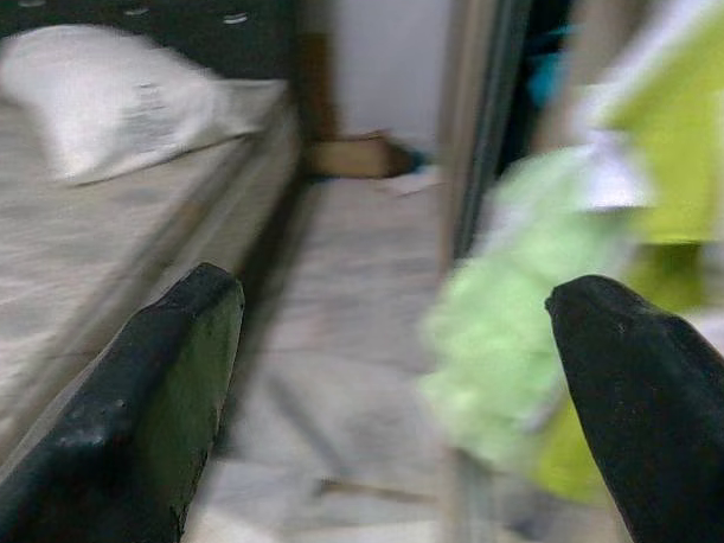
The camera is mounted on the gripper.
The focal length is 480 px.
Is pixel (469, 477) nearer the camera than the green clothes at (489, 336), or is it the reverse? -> The green clothes at (489, 336).
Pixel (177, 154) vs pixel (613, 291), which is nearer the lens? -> Pixel (613, 291).
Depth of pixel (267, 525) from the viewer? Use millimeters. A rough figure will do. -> 811 millimeters.
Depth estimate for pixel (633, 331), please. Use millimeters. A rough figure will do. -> 75 millimeters.
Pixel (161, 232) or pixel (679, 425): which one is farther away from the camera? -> Pixel (161, 232).
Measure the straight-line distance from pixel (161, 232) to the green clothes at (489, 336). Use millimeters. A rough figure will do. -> 520 millimeters.
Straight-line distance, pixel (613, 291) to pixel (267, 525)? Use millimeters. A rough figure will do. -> 863 millimeters.
